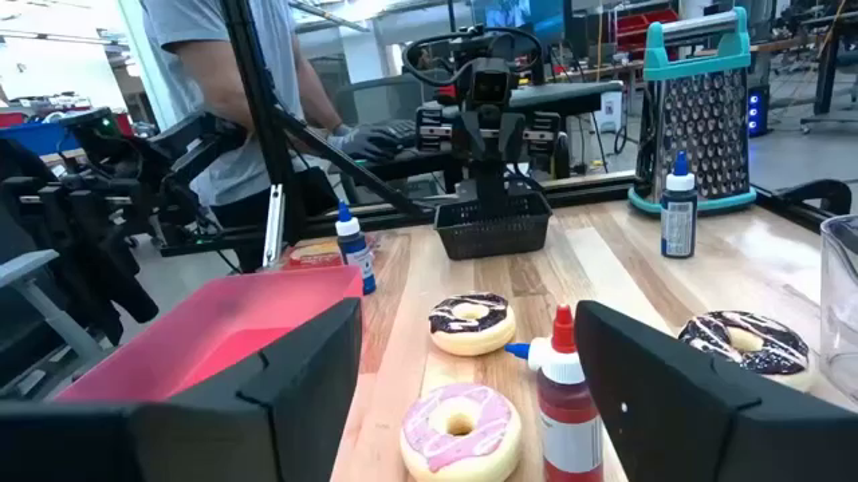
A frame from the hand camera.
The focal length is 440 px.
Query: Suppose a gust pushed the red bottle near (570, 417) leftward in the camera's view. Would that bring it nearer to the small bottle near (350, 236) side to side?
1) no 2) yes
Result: 2
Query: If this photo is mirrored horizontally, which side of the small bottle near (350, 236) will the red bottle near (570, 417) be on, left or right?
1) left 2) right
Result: 1
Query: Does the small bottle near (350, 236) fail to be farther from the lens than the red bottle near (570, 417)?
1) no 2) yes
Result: 1
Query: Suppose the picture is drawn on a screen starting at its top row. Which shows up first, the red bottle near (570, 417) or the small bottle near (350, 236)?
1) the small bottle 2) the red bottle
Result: 1
